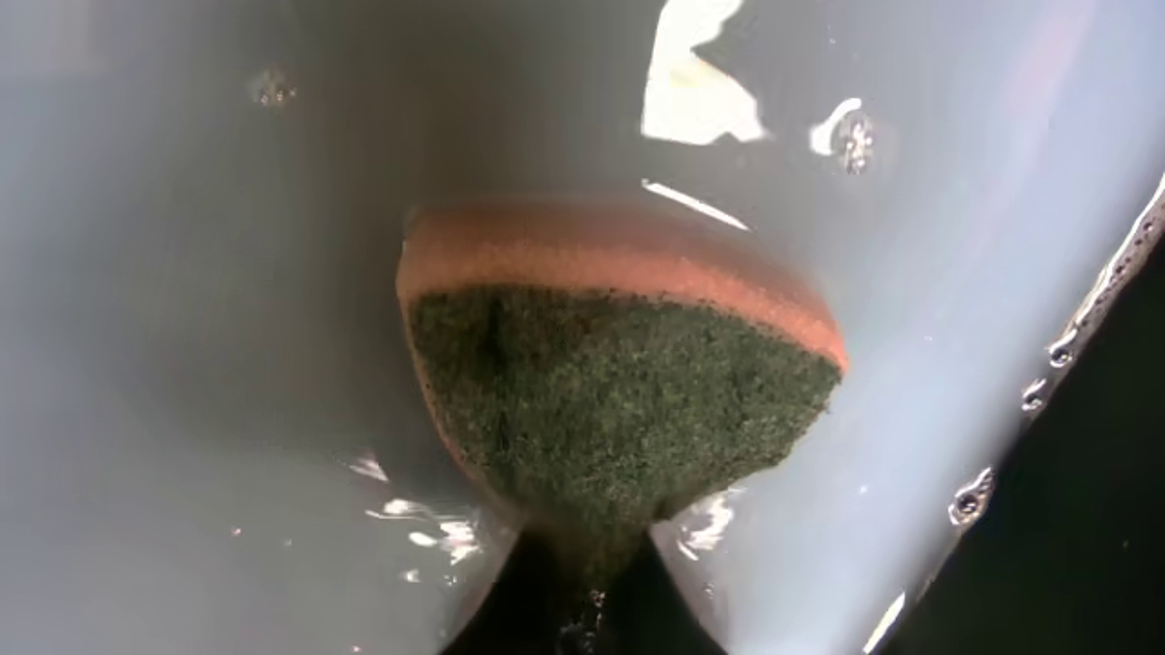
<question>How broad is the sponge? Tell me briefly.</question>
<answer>The sponge measures 5.2 cm across.</answer>
